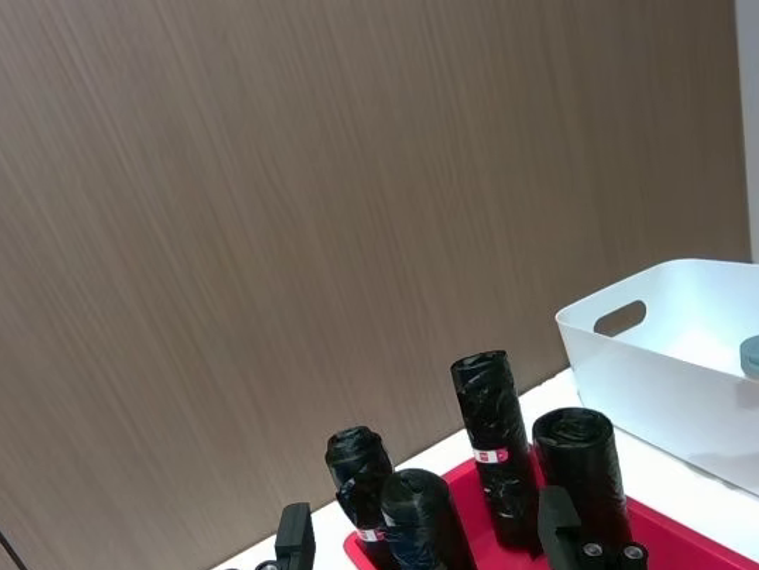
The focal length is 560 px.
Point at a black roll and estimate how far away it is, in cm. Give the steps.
Pixel: (426, 536)
Endpoints: (399, 564), (466, 541)
Apparent size = √((466 − 399)² + (564 − 541)²) = 71 px
Physical size ≈ 4.0 cm
Distance from the camera = focal length × physical size / apparent size = 560 × 4.0 / 71 = 31.5 cm
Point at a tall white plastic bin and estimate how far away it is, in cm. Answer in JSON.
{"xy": [669, 381], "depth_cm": 46.6}
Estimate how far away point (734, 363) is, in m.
0.620
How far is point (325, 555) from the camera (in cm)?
53.8
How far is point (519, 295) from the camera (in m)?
0.678
